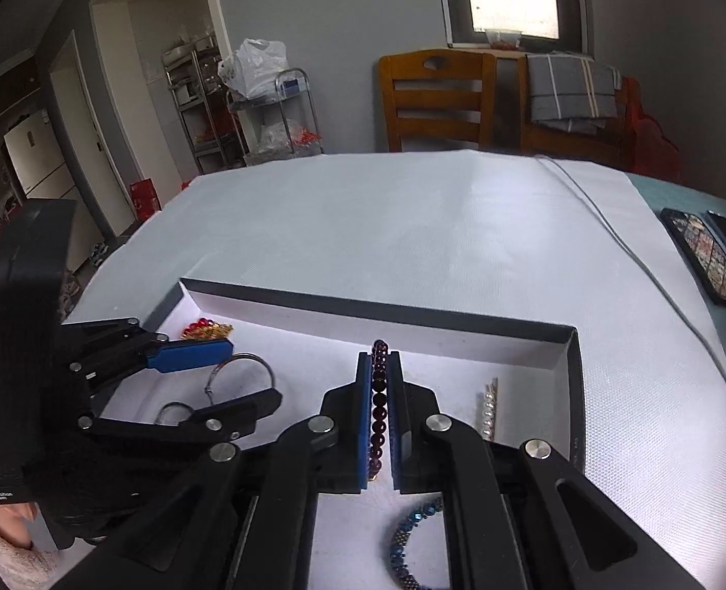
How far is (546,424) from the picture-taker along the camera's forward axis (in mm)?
144

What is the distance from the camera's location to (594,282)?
8.16 inches

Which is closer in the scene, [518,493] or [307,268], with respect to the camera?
[518,493]

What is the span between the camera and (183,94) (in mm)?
1759

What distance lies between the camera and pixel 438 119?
94.2cm

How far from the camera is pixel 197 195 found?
494 mm

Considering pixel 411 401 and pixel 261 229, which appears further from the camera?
pixel 261 229

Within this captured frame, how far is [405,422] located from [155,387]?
22.5cm

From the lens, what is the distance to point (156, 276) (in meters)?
0.33

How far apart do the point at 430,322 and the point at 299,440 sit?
118 mm

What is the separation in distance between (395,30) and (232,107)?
70.5 centimetres

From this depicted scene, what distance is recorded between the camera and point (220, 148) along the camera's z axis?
2055 millimetres

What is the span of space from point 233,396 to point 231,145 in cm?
247.5

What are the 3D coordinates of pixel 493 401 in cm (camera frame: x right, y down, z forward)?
(7.3, 6.1, 16.1)

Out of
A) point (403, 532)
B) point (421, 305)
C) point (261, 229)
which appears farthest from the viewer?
point (261, 229)

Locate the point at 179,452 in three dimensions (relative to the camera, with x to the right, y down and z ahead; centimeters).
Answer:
(-6.4, 5.5, 8.6)

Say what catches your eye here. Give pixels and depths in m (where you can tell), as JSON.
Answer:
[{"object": "pearl clip", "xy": [488, 409], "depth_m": 0.158}, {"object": "table", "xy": [431, 228], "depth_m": 0.294}, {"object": "garnet bracelet", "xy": [378, 402]}]

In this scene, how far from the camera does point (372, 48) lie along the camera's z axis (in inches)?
34.82
